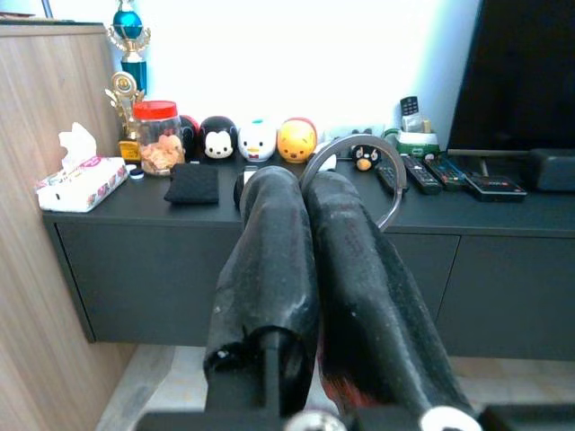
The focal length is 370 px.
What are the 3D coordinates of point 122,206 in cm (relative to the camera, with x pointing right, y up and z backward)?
(-32.5, 0.3, -72.6)

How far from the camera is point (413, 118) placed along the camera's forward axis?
3.130 feet

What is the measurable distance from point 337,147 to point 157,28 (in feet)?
3.206

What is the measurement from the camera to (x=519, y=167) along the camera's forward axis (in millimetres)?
874

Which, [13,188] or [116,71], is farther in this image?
[116,71]

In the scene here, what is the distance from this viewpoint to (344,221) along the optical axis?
0.227ft

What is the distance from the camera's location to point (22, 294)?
65.0 centimetres

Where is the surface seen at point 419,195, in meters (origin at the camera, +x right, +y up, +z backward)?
(0.294, 0.026, -0.779)

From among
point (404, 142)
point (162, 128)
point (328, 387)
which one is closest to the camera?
point (328, 387)

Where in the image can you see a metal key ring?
(399, 184)

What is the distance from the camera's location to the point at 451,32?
2.898 feet

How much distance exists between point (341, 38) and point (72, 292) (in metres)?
0.864

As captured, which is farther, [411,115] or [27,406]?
[411,115]

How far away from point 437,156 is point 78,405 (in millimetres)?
1049

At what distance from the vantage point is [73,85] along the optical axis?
2.573 ft

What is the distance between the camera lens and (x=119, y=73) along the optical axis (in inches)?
33.62

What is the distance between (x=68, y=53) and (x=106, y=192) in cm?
31.2

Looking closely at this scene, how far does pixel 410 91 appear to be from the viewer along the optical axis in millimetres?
954
